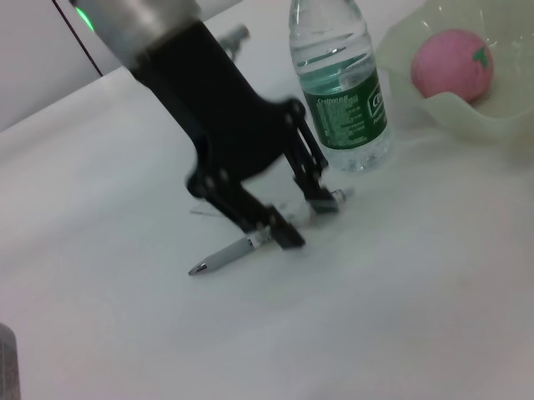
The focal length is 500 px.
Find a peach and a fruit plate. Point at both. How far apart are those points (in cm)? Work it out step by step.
Peach: at (450, 65), depth ≈ 41.5 cm
Fruit plate: at (468, 125), depth ≈ 38.8 cm
Difference across the image ≈ 5.3 cm
Depth difference = 41.5 - 38.8 = 2.7 cm
Total distance = sqrt(difference across the image^2 + depth difference^2) = sqrt(5.3^2 + 2.7^2) = 5.9 cm
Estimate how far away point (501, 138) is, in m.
0.397
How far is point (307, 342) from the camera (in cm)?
32.9
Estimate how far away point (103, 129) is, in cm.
65.5
